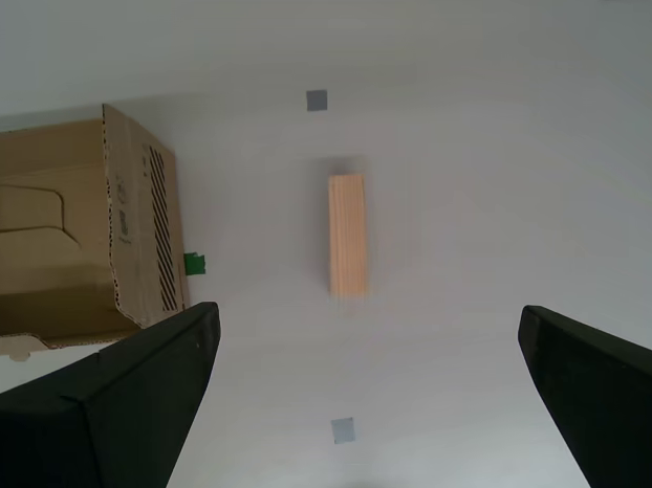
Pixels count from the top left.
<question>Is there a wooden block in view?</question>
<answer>Yes, a light wooden block lies on the white surface.</answer>
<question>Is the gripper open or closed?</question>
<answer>It is open.</answer>
<question>What's the length of the vector from the point at 571,219 to the block at pixel 348,235 in meters?</question>
<answer>0.266 metres</answer>
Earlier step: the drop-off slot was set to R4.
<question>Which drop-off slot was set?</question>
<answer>Slot R4</answer>
<question>Guess how far the block at pixel 348,235 is from the lens. Measure in meters.</question>
<answer>0.404 metres</answer>
<question>More than 0.96 metres between the camera and the point at 448,258? (Y/N)</question>
<answer>N</answer>
<question>Verify: the point at 7,120 has smaller depth from the camera than the point at 579,332. (Y/N)</question>
<answer>N</answer>
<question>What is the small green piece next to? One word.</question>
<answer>Box</answer>
